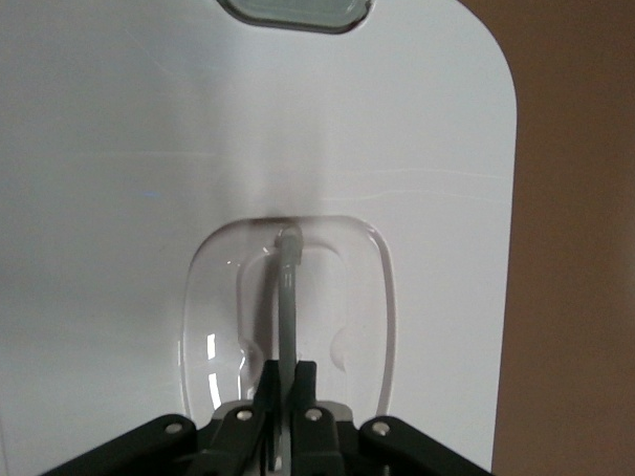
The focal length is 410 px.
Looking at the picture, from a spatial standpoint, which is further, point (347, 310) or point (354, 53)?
point (347, 310)

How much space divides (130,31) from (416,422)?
0.226 meters

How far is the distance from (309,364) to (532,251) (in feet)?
1.070

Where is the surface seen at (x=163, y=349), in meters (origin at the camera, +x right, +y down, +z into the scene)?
(-0.065, 0.047, 0.170)

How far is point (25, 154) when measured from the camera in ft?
0.460

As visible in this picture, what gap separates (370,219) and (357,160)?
0.028m

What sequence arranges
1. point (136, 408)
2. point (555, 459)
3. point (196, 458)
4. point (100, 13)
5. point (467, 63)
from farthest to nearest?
point (555, 459)
point (467, 63)
point (136, 408)
point (100, 13)
point (196, 458)

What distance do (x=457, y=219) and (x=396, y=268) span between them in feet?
0.130

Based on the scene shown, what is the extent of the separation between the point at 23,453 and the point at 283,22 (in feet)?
0.659

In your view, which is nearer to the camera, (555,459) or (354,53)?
(354,53)

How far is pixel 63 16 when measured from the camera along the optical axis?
136 mm

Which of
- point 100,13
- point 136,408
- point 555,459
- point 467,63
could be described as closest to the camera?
point 100,13

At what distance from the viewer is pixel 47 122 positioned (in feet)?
0.460

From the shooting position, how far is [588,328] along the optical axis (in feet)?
1.400

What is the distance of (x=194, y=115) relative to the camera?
15.8 cm

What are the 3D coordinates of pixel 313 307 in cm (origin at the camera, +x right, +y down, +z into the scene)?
(-0.2, 3.3, 19.0)

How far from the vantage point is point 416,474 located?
93 mm

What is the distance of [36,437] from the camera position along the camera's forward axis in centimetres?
16.0

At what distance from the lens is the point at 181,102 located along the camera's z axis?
15.5cm

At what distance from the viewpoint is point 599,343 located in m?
0.433

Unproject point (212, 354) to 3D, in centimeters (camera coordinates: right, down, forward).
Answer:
(-4.6, 5.2, 17.8)

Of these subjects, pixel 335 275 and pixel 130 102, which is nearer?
pixel 130 102

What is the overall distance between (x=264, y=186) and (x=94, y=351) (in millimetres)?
96
